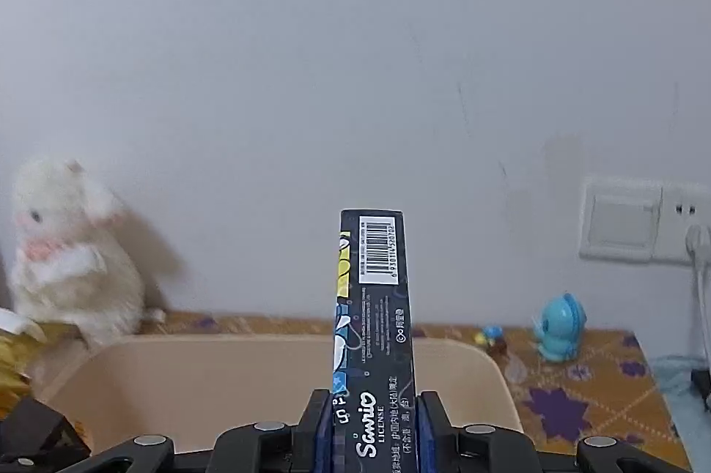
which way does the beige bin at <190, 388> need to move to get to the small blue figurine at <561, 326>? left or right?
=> right
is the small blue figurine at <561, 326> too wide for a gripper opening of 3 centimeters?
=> Yes.
